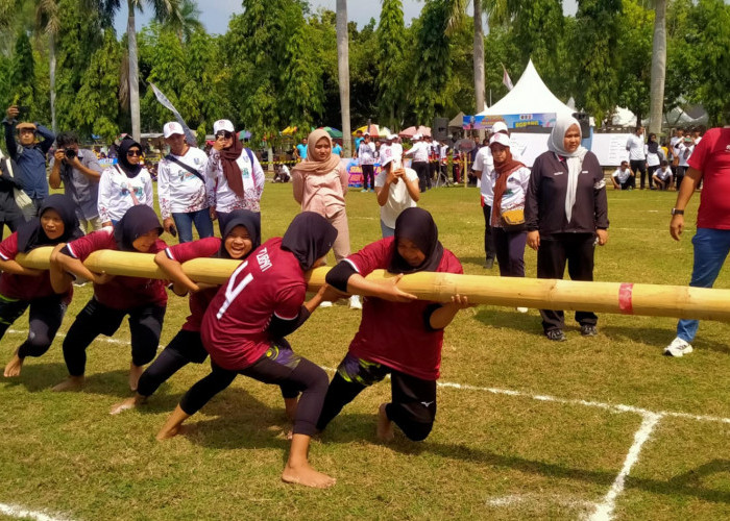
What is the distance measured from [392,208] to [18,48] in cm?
5685

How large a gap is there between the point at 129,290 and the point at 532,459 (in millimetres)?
3263

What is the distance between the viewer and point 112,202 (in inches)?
340

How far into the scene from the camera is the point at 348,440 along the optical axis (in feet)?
16.2

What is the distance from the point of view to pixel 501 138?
27.0 feet

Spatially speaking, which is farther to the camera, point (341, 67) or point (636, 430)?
point (341, 67)

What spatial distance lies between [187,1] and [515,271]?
4974 cm

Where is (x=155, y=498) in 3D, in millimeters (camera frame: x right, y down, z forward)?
(-1205, 1373, 4137)

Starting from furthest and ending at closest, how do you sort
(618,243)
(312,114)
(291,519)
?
(312,114), (618,243), (291,519)

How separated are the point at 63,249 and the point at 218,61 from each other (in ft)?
224

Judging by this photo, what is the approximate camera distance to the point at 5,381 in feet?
20.6

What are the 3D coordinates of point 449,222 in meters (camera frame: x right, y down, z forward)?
(1.97, -0.88, 16.62)

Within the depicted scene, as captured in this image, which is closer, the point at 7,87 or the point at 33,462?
the point at 33,462

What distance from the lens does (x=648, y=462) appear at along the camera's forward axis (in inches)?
177

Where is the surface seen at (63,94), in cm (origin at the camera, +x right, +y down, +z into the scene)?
(-2153, -1186, 5119)

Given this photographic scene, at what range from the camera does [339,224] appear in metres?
7.77

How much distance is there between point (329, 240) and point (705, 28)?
5113 cm

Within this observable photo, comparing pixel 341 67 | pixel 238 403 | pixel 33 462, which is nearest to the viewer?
pixel 33 462

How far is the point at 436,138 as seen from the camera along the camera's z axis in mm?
33781

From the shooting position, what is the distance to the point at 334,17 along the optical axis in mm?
66625

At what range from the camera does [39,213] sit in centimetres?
581

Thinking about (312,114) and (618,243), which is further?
(312,114)

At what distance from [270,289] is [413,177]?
4.09 m
